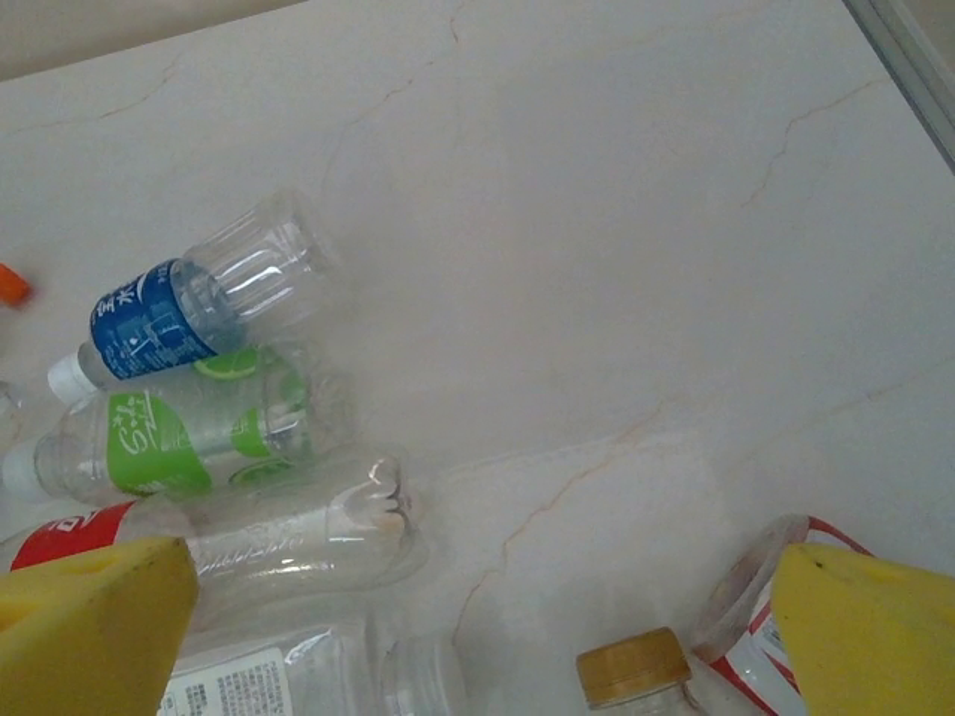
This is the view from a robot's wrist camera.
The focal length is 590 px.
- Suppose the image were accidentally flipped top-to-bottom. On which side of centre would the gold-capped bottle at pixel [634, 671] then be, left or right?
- Right.
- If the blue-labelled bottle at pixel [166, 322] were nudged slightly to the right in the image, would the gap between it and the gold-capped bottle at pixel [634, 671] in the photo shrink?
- Yes.
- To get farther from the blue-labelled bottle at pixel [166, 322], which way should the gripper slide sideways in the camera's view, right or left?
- Right.
